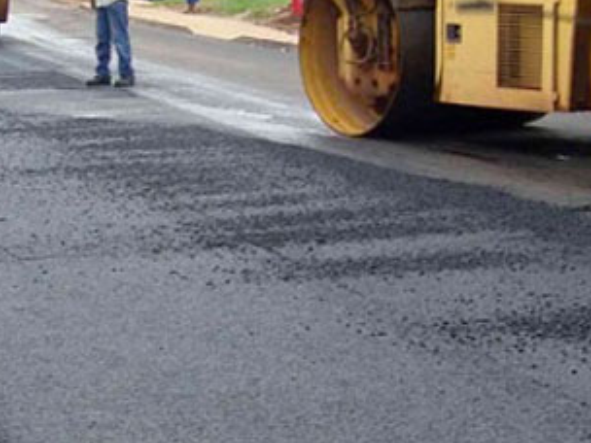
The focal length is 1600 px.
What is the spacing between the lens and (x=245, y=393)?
4593 mm

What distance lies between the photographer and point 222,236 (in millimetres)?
6790

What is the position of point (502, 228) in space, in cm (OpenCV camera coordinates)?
(88, 3, 679)

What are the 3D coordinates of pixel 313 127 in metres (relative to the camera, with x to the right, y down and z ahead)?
(0.13, -0.65, 11.04)

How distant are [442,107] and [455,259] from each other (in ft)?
13.3

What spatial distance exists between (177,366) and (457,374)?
2.79 ft

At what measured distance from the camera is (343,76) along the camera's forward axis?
34.4ft

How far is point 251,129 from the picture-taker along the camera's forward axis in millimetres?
10699

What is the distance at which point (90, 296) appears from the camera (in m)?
5.79

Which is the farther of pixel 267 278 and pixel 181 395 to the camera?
pixel 267 278

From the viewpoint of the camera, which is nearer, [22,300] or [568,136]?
[22,300]

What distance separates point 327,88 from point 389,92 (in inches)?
33.8

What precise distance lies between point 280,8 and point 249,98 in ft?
48.3

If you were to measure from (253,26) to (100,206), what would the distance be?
17.3 meters

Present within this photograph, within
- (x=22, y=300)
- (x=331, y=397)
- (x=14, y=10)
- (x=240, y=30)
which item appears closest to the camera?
(x=331, y=397)

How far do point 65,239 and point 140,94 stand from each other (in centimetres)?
645

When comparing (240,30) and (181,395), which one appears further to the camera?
(240,30)

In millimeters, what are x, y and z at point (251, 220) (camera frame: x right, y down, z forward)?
(-193, -5, 7125)

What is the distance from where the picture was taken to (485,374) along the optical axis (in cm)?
468

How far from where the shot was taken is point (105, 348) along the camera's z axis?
5101 mm

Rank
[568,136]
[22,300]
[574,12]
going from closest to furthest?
[22,300], [574,12], [568,136]

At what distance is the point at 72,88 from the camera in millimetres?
13736

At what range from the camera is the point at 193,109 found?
1192 cm
